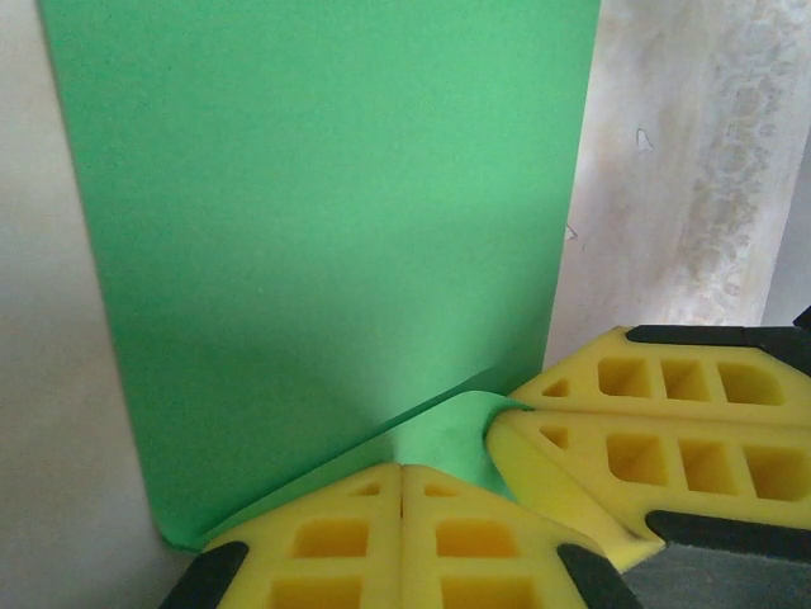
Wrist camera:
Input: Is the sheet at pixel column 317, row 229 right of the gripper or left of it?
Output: left
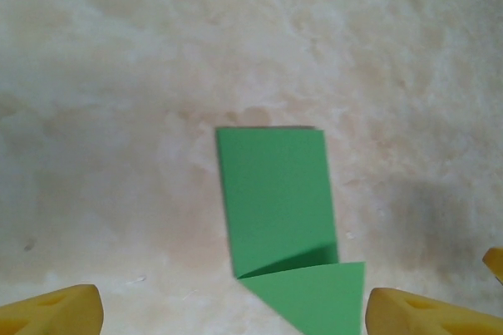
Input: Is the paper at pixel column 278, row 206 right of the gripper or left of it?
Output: right
